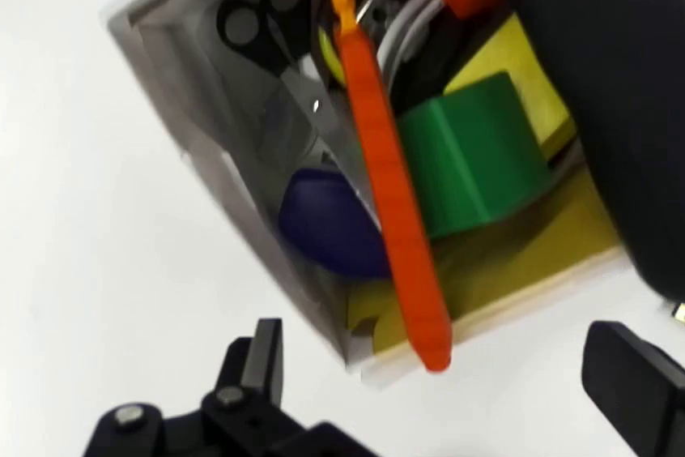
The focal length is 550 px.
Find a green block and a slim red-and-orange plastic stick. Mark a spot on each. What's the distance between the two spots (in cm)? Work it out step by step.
Green block: pixel (479, 171), depth ≈ 20.4 cm
Slim red-and-orange plastic stick: pixel (422, 302), depth ≈ 21.0 cm
Gap across the image ≈ 5.3 cm
Depth gap = 21.0 - 20.4 = 0.6 cm
Total distance = √(gap across the image² + depth gap²) = √(5.3² + 0.6²) = 5.3 cm
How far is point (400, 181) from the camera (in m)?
0.196
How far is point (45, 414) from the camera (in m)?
0.402
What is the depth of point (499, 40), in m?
0.237
